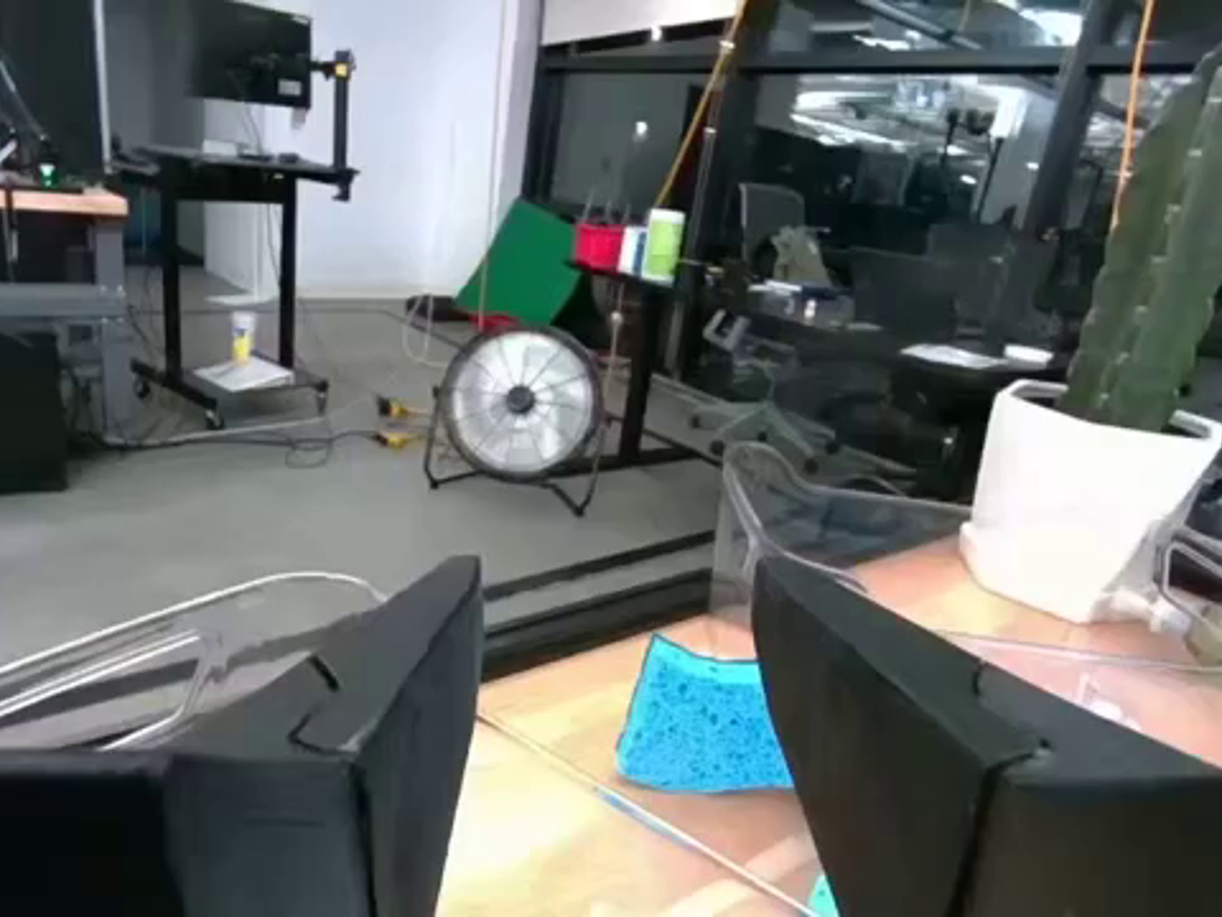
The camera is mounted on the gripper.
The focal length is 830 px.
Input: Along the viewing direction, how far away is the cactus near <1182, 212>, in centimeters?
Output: 49.7 centimeters
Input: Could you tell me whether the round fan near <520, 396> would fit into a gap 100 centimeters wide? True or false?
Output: true
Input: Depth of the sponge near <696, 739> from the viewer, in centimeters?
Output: 34.1 centimeters
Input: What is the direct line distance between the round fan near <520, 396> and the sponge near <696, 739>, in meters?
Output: 2.091 meters
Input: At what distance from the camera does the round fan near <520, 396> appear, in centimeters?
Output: 240.5 centimeters
